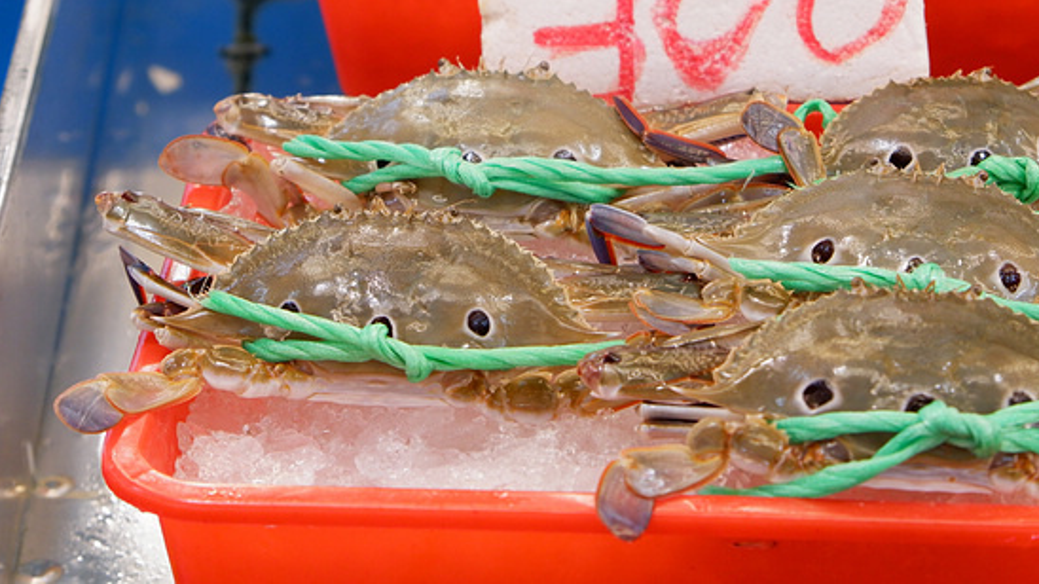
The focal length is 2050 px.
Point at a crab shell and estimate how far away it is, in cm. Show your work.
Location: (393, 285)
Opposite edges: (154, 319), (560, 289)
Size in pixels = √((560 − 154)² + (319 − 289)²) = 407 px
True size ≈ 12.9 cm
Distance from the camera = focal length × true size ÷ size in pixels = 2050 × 12.9 ÷ 407 = 65.0 cm
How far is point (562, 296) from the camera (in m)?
0.653
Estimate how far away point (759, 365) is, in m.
0.614
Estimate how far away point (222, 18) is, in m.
0.984
